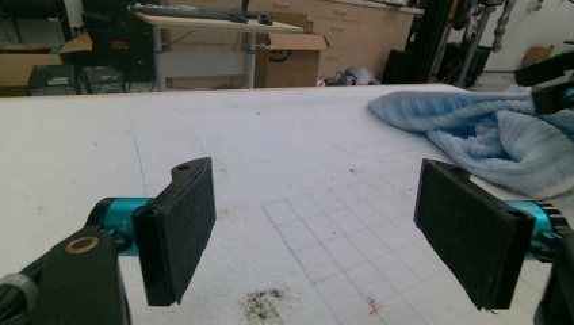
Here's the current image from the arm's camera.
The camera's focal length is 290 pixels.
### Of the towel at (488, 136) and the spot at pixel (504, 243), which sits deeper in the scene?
The towel at (488, 136)

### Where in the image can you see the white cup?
I can't tell, because I don't see any white cup.

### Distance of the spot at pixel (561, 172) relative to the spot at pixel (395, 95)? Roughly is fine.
Approximately 7 inches

